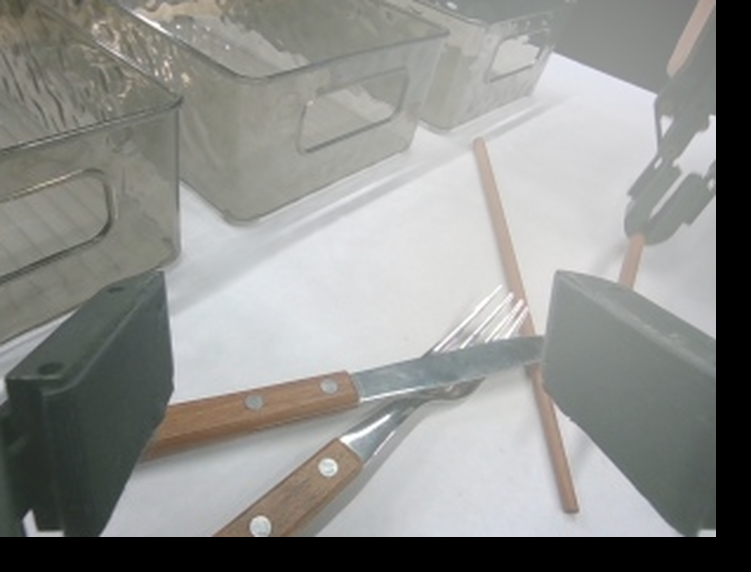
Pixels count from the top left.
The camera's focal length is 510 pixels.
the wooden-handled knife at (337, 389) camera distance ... 0.183 m
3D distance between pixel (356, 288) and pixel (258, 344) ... 0.057 m
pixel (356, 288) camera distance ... 0.236 m
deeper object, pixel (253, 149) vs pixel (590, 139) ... Pixel (590, 139)
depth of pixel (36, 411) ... 0.060 m
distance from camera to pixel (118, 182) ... 0.172 m
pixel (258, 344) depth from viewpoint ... 0.201 m
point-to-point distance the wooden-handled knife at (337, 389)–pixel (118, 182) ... 0.106 m
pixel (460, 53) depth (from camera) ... 0.332 m
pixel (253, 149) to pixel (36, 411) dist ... 0.178 m
